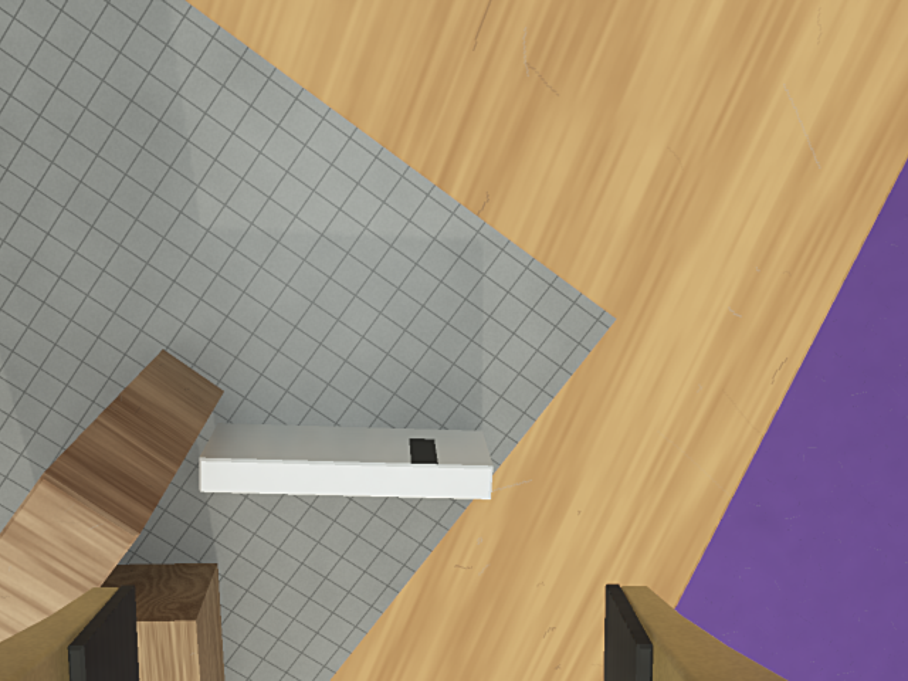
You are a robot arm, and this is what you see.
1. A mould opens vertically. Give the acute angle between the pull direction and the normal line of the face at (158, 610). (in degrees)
90°.
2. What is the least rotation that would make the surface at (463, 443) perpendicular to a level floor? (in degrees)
0°.
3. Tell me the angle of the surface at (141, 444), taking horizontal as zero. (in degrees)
90°.
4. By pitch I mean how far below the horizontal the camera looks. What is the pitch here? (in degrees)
75°.
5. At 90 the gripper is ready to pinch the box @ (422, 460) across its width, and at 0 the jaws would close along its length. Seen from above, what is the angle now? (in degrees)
3°.
